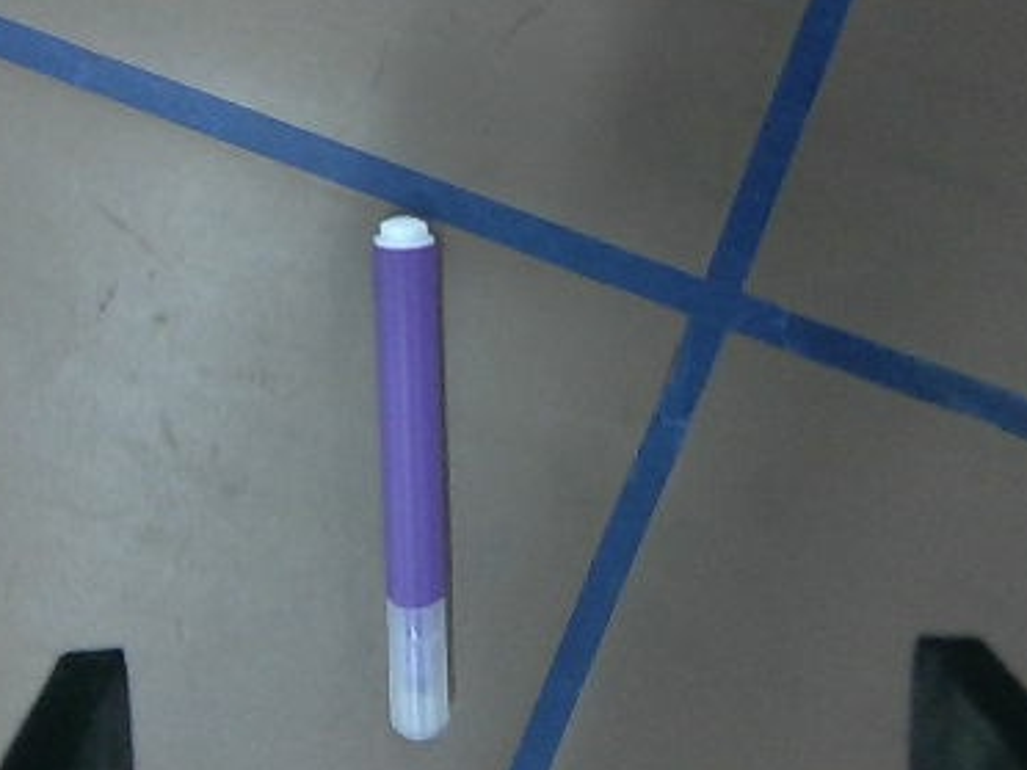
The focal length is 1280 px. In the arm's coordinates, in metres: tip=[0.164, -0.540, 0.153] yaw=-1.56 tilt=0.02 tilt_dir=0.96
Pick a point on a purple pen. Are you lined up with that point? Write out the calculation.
Purple pen: at (409, 282)
Where the gripper would land: (478, 366)
Error right in the picture ≈ -0.017 m
Error up in the picture ≈ 0.024 m
Picture right, in the arm's axes = (cos(yaw), sin(yaw)) = (cos(-1.56), sin(-1.56)) = (0.011, -1.000)
Picture up, in the arm's axes = (-sin(yaw), cos(yaw)) = (1.000, 0.011)
Move = error right × picture right + error up × picture up = -0.017 × (0.011, -1.000) + 0.024 × (1.000, 0.011) = (0.024, 0.017) m
Goal = tip + move = (0.164, -0.540) + (0.024, 0.017) = (0.188, -0.523) m
Length of the move = √(0.024² + 0.017²) = 0.029 m
Lined up (within 0.02 m)? 0.029 ≥ 0.02, so no
